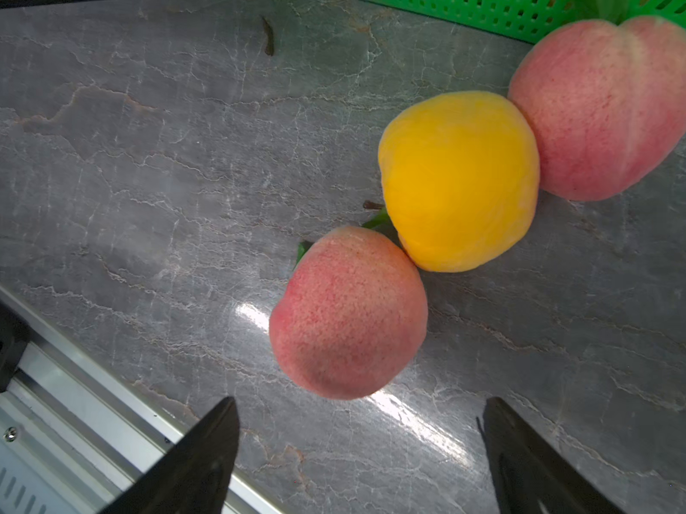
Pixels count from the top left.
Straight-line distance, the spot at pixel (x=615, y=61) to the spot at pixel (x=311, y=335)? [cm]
about 15.5 centimetres
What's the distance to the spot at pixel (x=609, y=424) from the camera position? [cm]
about 15.7 centimetres
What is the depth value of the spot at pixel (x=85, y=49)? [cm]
about 25.5 centimetres
